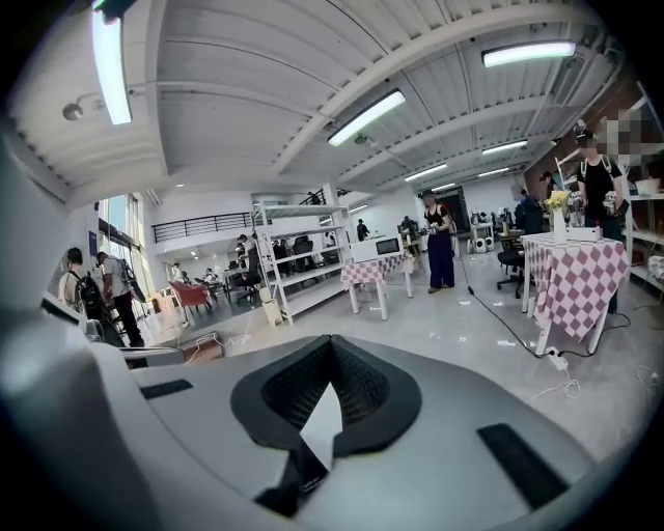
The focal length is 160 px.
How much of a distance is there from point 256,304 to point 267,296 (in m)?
0.45

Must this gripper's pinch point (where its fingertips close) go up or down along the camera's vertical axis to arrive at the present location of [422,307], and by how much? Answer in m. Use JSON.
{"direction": "down", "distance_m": 0.530}

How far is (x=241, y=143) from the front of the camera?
180.2 centimetres

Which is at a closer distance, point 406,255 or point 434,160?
point 406,255

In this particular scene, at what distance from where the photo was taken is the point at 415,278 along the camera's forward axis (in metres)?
3.02

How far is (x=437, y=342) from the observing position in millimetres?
1202

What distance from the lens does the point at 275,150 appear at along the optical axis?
7.426ft

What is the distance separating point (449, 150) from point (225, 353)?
6046mm

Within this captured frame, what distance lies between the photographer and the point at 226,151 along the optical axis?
1.85 metres

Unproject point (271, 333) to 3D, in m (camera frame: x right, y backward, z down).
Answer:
(-0.904, -2.053, 1.007)

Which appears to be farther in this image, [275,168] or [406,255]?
[275,168]

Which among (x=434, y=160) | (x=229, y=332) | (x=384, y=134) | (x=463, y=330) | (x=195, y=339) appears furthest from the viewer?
(x=434, y=160)

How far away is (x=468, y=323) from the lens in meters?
1.26

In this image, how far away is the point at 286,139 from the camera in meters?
2.06

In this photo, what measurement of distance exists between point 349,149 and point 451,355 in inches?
139.64

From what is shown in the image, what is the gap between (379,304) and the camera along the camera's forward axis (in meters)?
2.31

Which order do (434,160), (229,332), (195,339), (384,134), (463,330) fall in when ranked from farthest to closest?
(434,160), (384,134), (229,332), (195,339), (463,330)

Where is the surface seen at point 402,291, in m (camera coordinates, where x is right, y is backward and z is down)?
(1.159, -2.550, 0.493)

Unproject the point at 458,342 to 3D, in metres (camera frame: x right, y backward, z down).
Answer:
(1.098, -1.095, 0.708)

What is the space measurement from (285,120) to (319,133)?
0.61m

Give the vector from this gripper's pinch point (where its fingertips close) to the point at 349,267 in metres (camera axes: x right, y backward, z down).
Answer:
(0.198, -1.919, -0.004)

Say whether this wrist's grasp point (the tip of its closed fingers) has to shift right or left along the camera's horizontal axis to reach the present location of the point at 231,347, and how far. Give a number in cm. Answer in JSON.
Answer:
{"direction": "left", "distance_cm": 136.7}

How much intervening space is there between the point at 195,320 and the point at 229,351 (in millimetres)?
1345

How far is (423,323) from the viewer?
1558 mm

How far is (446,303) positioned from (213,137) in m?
3.83

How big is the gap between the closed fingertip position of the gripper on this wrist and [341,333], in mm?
1858

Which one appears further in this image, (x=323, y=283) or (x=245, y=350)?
(x=323, y=283)
